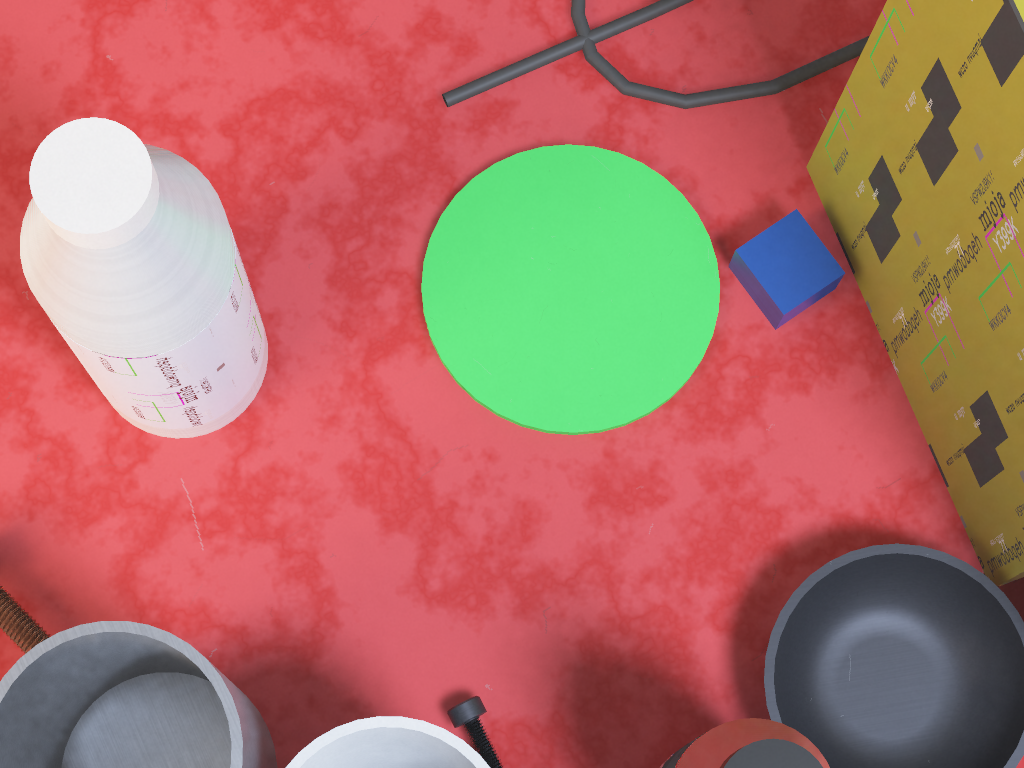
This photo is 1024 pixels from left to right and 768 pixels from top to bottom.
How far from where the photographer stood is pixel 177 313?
0.573 metres

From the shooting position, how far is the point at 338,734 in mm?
594

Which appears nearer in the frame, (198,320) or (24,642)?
(198,320)

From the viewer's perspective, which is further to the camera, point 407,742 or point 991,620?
point 991,620

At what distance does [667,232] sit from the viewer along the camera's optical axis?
71.3 cm

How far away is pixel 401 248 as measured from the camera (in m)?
0.714

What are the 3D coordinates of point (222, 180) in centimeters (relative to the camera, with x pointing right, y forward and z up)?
(-9.7, 71.8, 6.8)

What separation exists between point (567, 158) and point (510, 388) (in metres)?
0.081

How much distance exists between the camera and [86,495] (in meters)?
0.692

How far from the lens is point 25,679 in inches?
22.69

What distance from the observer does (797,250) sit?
69.7cm

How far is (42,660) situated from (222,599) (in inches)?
4.56

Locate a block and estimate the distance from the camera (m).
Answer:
(786, 269), 0.696 m

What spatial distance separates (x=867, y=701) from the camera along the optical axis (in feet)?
2.229

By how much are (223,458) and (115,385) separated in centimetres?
7.2

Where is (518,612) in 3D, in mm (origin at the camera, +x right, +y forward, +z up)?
(2, 687, -73)

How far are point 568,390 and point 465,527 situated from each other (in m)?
0.056

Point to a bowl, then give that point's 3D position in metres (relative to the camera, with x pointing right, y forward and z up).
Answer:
(900,663), at (0.123, 0.683, -0.089)

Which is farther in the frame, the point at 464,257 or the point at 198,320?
the point at 464,257
